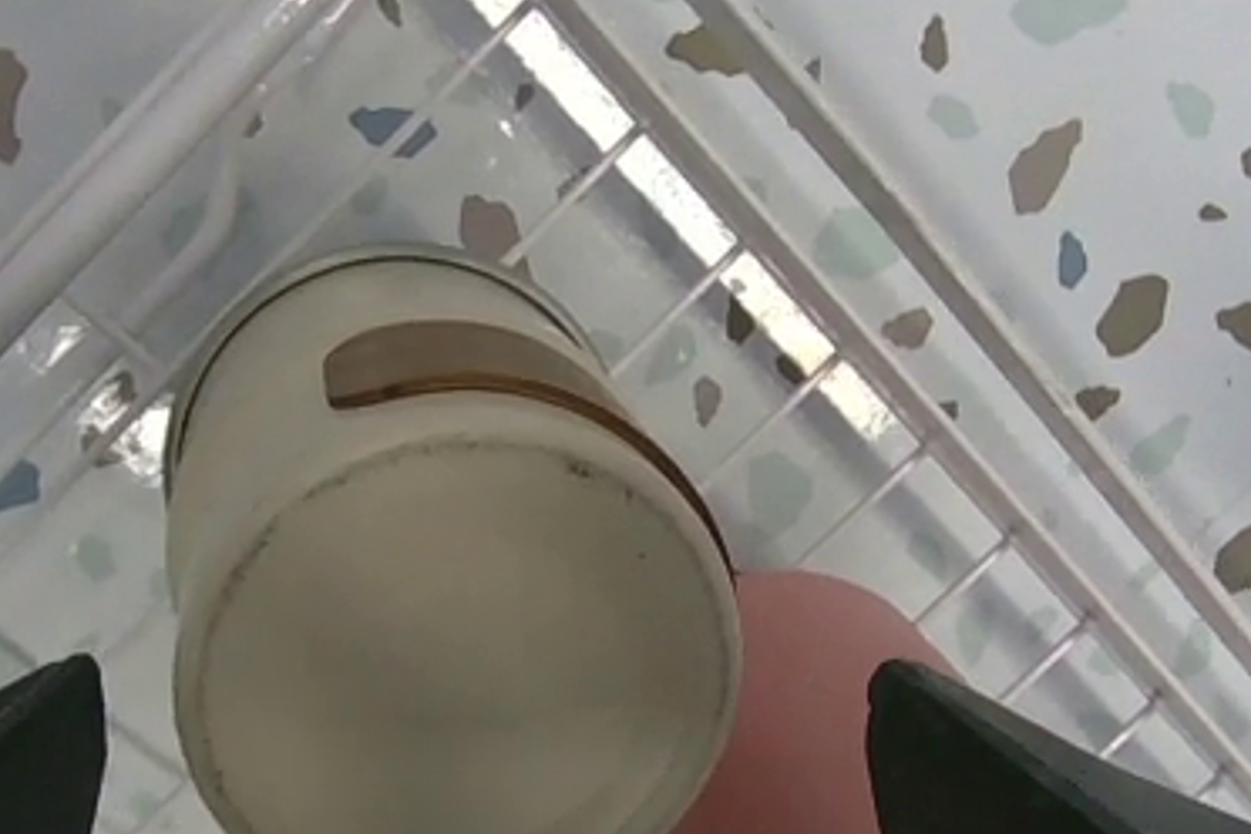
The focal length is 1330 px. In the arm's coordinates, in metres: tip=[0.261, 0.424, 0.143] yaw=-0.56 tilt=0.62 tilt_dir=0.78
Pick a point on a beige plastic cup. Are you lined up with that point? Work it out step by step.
Beige plastic cup: at (462, 650)
Spot straight below the gripper: (481, 693)
Gap right in the picture ≈ -0.002 m
Gap up in the picture ≈ 0.007 m
Picture right, in the arm's axes = (cos(yaw), sin(yaw)) = (cos(-0.56), sin(-0.56)) = (0.847, -0.531)
Picture up, in the arm's axes = (-sin(yaw), cos(yaw)) = (0.531, 0.847)
Move = gap right × picture right + gap up × picture up = -0.002 × (0.847, -0.531) + 0.007 × (0.531, 0.847) = (0.002, 0.007) m
Goal = tip + move = (0.261, 0.424) + (0.002, 0.007) = (0.263, 0.431) m
Length of the move = √(0.002² + 0.007²) = 0.007 m
Lined up (within 0.02 m)? 0.007 < 0.02, so yes
